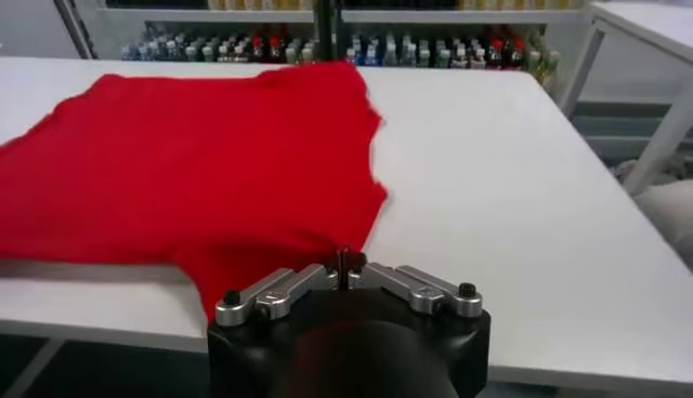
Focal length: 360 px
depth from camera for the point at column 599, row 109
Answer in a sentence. The camera sees the point at column 599, row 109 at a depth of 2116 millimeters.
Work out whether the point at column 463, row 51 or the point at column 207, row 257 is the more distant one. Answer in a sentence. Between the point at column 463, row 51 and the point at column 207, row 257, the more distant from the lens is the point at column 463, row 51.
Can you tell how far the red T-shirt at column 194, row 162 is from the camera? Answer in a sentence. In this image, the depth of the red T-shirt at column 194, row 162 is roughly 459 millimeters.
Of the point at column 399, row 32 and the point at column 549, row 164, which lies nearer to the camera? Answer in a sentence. Measured from the camera, the closer of the point at column 399, row 32 and the point at column 549, row 164 is the point at column 549, row 164.
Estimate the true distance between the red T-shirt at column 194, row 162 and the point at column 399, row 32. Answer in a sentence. The estimated distance from the point at column 399, row 32 to the red T-shirt at column 194, row 162 is 1357 millimeters.
